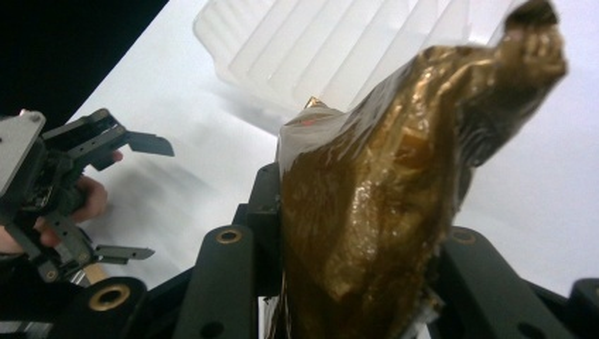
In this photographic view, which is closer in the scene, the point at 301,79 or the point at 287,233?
the point at 287,233

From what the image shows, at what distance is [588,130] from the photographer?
7.91 inches

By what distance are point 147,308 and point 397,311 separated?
5.0 centimetres

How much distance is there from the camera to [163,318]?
0.065m

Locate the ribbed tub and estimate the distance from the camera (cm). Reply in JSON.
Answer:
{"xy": [339, 48], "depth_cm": 26.5}

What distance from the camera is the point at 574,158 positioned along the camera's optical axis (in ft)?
0.649

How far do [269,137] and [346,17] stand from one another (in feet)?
0.427

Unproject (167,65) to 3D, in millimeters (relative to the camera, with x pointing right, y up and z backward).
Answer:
(-182, 145, -424)

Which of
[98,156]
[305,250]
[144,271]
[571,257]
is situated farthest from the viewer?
[144,271]

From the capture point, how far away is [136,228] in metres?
0.331

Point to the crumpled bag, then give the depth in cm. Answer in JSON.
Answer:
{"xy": [394, 184], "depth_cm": 5.6}

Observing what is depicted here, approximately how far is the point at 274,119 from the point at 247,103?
4.4 centimetres

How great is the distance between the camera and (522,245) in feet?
0.628

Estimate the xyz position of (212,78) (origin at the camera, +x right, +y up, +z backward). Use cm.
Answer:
(-10.5, 11.3, -37.5)

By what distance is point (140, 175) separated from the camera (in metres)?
0.358

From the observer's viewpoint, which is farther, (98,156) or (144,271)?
(144,271)

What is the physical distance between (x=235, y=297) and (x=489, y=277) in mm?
52

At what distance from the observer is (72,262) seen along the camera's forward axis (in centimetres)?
23.4

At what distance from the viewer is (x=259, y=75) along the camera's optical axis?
10.54 inches
